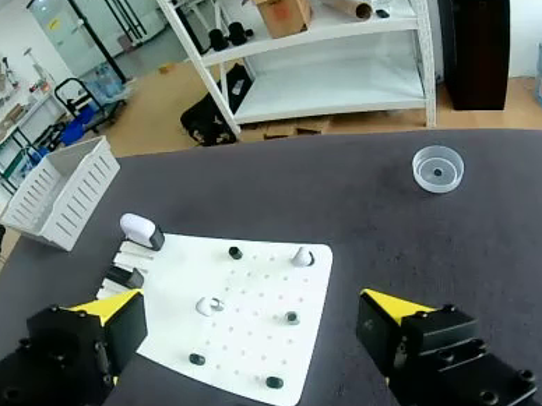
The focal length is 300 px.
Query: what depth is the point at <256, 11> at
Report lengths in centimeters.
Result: About 148.0 centimeters
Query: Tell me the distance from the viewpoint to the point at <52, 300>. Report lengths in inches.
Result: About 15.1 inches
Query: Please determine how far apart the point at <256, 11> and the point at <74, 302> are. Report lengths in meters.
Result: About 1.716 meters
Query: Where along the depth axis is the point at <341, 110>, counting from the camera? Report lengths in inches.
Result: About 57.0 inches
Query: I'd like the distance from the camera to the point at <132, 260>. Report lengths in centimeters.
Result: About 37.0 centimeters
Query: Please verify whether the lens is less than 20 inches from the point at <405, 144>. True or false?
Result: True
